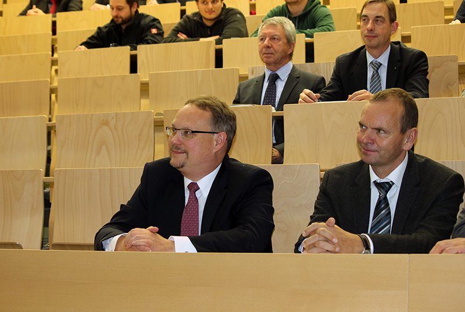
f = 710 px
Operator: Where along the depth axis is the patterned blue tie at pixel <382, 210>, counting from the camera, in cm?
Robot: Approx. 229.3 cm.
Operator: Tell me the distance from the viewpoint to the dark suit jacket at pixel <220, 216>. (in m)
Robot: Approx. 2.329 m.
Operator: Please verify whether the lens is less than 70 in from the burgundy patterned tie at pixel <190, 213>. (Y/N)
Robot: N.
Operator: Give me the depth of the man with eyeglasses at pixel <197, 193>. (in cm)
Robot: Approx. 241.6 cm.
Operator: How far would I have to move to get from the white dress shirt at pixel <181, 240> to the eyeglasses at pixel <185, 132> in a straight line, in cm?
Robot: Approx. 42.7 cm.
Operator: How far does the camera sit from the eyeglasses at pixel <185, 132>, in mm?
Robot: Approx. 2420 mm.
